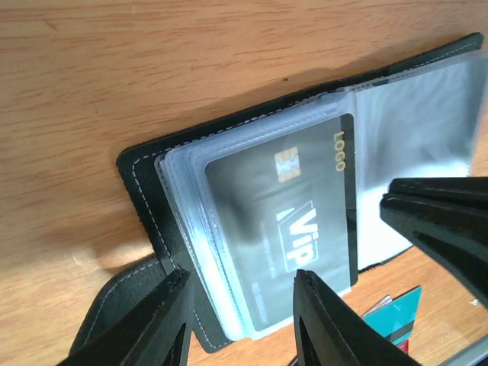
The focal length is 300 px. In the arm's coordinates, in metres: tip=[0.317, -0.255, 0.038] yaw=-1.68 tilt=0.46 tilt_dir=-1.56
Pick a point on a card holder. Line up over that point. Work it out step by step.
Card holder: at (136, 160)
Going straight down, the gripper lands at: (225, 258)
Gap right in the picture ≈ -0.025 m
Gap up in the picture ≈ 0.038 m
Picture right, in the arm's axes = (cos(yaw), sin(yaw)) = (cos(-1.68), sin(-1.68)) = (-0.109, -0.994)
Picture up, in the arm's axes = (-sin(yaw), cos(yaw)) = (0.994, -0.109)
Move = gap right × picture right + gap up × picture up = -0.025 × (-0.109, -0.994) + 0.038 × (0.994, -0.109) = (0.040, 0.021) m
New position = tip + move = (0.317, -0.255) + (0.040, 0.021) = (0.357, -0.234) m
Distance to move = √(0.040² + 0.021²) = 0.045 m
Lined up before the move (within 0.02 m)? 0.045 ≥ 0.02, so no
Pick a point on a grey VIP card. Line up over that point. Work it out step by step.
Grey VIP card: at (282, 190)
Going straight down, the gripper lands at: (225, 258)
Gap right in the picture ≈ 0.020 m
Gap up in the picture ≈ 0.025 m
Picture right, in the arm's axes = (cos(yaw), sin(yaw)) = (cos(-1.68), sin(-1.68)) = (-0.109, -0.994)
Picture up, in the arm's axes = (-sin(yaw), cos(yaw)) = (0.994, -0.109)
Move = gap right × picture right + gap up × picture up = 0.020 × (-0.109, -0.994) + 0.025 × (0.994, -0.109) = (0.023, -0.023) m
New position = tip + move = (0.317, -0.255) + (0.023, -0.023) = (0.340, -0.278) m
Distance to move = √(0.023² + (-0.023)²) = 0.033 m
Lined up before the move (within 0.02 m)? 0.033 ≥ 0.02, so no
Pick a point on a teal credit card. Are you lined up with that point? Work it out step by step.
Teal credit card: at (393, 319)
Going straight down, the gripper lands at: (225, 258)
Gap right in the picture ≈ 0.129 m
Gap up in the picture ≈ -0.100 m
Picture right, in the arm's axes = (cos(yaw), sin(yaw)) = (cos(-1.68), sin(-1.68)) = (-0.109, -0.994)
Picture up, in the arm's axes = (-sin(yaw), cos(yaw)) = (0.994, -0.109)
Move = gap right × picture right + gap up × picture up = 0.129 × (-0.109, -0.994) + (-0.100) × (0.994, -0.109) = (-0.113, -0.117) m
New position = tip + move = (0.317, -0.255) + (-0.113, -0.117) = (0.204, -0.372) m
Distance to move = √((-0.113)² + (-0.117)²) = 0.163 m
Lined up (within 0.02 m)? 0.163 ≥ 0.02, so no
